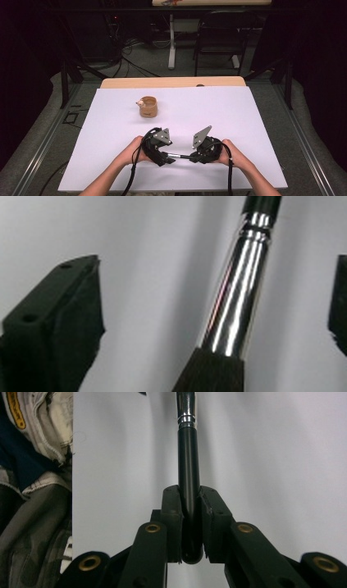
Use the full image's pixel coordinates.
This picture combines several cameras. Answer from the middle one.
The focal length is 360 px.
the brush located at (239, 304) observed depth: 0.092 metres
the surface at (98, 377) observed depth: 0.146 metres
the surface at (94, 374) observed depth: 0.147 metres
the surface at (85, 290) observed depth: 0.089 metres
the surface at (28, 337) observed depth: 0.071 metres
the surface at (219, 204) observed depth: 0.167 metres
